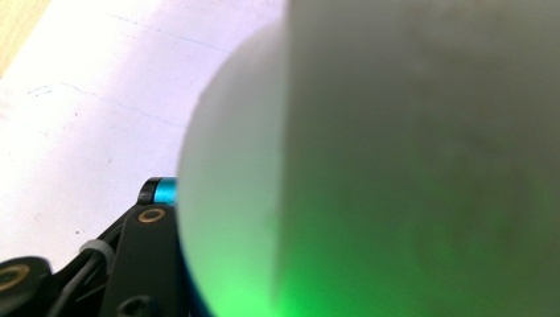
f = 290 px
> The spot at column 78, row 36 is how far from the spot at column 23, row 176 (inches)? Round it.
5 in
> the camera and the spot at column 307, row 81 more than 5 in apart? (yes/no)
yes
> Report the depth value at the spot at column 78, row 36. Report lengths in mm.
244 mm
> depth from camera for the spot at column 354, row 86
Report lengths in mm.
223 mm
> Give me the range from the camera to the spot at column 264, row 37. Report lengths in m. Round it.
0.24 m
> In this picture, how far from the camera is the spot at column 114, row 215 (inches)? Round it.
8 in
